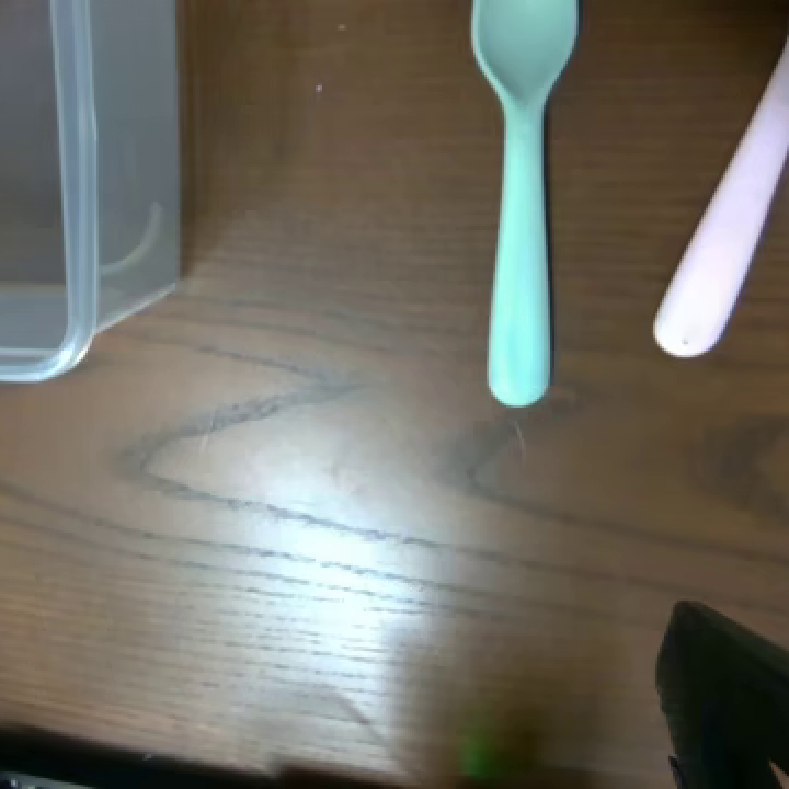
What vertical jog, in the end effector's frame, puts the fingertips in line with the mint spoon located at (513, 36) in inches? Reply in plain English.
Approximately 3.2in up.

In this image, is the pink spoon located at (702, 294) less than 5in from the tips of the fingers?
no

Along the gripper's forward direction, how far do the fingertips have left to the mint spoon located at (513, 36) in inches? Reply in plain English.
7.2in from the fingertips.

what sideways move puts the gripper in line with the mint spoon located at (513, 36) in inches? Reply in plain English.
Maybe 2.5in right.

